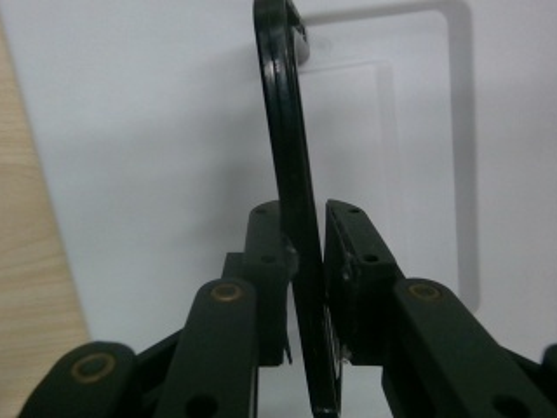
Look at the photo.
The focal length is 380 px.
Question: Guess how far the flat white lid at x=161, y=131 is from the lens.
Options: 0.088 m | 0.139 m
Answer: 0.139 m

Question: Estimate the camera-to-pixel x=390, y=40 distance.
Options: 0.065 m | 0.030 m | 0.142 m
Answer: 0.142 m

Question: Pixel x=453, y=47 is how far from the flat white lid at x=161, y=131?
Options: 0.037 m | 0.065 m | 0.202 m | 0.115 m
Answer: 0.115 m

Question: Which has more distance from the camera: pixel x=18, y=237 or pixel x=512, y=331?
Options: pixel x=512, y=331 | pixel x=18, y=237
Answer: pixel x=512, y=331

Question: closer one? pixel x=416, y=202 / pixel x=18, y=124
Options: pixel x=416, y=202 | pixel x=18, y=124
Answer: pixel x=18, y=124

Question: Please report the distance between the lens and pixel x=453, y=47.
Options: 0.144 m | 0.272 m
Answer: 0.144 m

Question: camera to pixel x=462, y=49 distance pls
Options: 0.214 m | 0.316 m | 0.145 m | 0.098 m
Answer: 0.145 m

